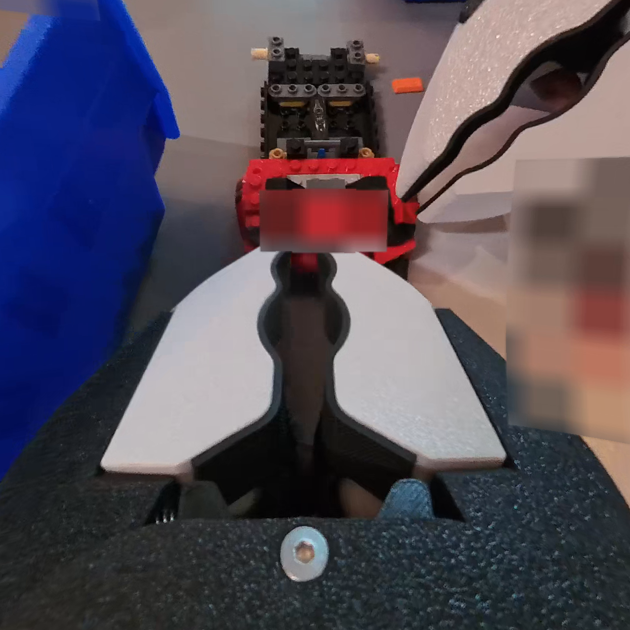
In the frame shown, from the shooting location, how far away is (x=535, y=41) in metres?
0.106

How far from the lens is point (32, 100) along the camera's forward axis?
6.8 centimetres

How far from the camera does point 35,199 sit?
0.077m

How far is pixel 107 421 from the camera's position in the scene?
2.85 inches

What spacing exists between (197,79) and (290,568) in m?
0.220

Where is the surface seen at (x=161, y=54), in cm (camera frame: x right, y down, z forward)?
(-8.3, -14.1, 20.2)

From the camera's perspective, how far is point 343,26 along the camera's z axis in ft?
0.703

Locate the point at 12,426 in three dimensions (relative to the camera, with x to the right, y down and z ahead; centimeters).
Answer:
(-6.8, 2.4, 9.3)

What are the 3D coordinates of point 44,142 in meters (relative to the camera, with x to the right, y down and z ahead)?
(-0.053, -0.034, 0.075)

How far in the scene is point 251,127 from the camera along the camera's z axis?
0.629 ft

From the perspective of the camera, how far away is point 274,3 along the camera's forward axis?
0.217 m

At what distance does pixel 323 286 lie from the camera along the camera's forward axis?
0.128 m

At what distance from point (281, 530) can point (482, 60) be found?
13.0cm

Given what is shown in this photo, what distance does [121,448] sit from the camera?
2.69 inches
